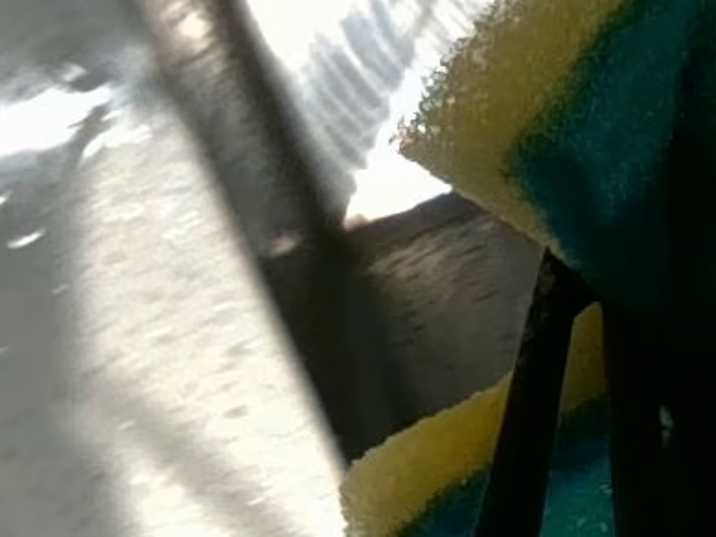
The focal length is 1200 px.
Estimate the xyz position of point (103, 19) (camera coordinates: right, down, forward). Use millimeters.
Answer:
(-59, -60, 301)

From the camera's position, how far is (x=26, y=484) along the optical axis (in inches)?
13.15

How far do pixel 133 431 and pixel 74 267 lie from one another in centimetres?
5.0

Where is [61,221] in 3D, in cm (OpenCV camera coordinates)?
(-7.2, -1.2, 31.3)

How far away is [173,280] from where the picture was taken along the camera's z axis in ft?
1.08

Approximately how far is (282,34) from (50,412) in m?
0.25

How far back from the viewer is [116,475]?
34.0 centimetres

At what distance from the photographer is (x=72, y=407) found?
33.0cm

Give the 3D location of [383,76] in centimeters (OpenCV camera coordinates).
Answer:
(1.3, -8.6, 54.4)

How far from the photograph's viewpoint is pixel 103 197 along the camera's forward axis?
314 mm

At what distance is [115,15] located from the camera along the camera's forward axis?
0.30 meters

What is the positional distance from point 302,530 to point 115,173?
12.1cm

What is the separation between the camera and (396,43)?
540mm

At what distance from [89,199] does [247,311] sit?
2.11 inches

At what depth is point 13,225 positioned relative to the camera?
1.021 feet

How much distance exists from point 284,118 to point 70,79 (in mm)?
244

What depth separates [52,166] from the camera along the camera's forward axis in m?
0.31
